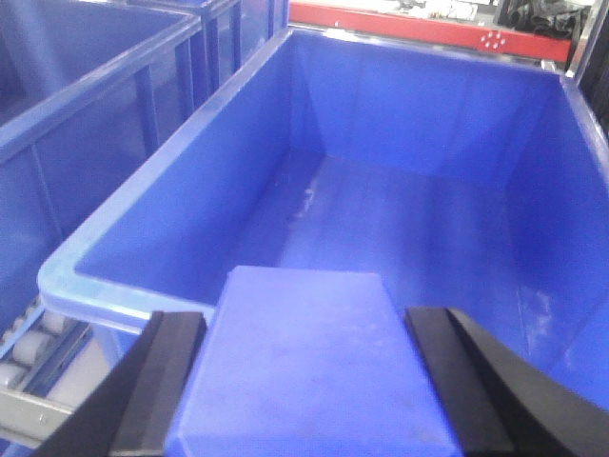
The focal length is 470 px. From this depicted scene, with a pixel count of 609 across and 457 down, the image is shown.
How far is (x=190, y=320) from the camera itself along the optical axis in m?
0.106

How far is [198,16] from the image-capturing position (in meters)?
0.632

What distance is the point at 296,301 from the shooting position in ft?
0.346

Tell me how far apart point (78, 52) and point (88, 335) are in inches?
17.53

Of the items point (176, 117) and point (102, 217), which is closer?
point (102, 217)

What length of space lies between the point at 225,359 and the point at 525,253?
1.641ft

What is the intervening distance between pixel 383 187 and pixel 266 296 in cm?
54.2

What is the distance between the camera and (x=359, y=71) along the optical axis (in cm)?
60.9

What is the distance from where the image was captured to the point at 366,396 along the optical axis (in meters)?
0.075

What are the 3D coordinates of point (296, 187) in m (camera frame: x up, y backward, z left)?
(0.035, -0.620, 0.010)

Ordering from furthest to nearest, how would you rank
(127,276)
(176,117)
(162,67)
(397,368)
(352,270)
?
(176,117), (162,67), (352,270), (127,276), (397,368)

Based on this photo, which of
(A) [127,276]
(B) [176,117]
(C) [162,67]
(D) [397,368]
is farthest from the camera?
(B) [176,117]

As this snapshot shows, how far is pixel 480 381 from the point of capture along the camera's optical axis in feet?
0.293

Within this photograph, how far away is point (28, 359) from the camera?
42.3 centimetres

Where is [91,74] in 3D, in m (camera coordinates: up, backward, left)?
(0.134, -0.457, 0.205)

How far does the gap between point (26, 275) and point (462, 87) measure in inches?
20.67

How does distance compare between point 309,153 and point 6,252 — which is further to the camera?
point 309,153

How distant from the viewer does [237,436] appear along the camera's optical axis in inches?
2.52

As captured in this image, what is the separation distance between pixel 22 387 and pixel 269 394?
420mm

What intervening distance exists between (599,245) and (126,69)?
457 mm

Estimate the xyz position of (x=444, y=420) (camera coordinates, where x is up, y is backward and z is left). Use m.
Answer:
(-0.032, -0.073, -0.022)

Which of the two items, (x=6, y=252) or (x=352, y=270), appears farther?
(x=352, y=270)

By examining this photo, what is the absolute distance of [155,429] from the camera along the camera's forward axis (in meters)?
0.073
